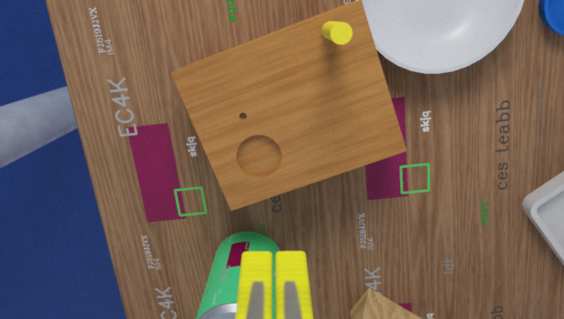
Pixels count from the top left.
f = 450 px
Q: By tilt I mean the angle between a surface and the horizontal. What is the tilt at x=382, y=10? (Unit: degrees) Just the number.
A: 27
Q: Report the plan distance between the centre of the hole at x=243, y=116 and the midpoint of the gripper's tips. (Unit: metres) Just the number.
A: 0.030
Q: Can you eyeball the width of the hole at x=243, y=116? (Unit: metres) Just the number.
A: 0.005
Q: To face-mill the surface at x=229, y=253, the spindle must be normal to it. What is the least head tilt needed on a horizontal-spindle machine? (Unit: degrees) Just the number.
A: 0
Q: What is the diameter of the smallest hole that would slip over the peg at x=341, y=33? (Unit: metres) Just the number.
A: 0.012
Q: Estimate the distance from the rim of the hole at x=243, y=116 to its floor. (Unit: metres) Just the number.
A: 0.004
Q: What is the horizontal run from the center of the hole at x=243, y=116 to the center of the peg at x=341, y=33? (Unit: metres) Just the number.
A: 0.085
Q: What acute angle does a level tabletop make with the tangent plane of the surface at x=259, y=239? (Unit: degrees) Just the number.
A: 90
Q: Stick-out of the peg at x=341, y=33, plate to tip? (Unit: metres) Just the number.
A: 0.066
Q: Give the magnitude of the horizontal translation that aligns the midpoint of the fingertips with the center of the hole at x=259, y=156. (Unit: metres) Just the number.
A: 0.025
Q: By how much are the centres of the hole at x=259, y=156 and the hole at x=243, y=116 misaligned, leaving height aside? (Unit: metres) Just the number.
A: 0.032
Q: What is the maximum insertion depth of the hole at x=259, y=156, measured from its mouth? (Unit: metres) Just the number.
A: 0.005
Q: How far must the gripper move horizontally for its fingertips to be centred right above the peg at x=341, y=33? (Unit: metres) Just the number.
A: 0.079
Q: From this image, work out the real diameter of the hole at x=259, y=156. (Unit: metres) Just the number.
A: 0.033
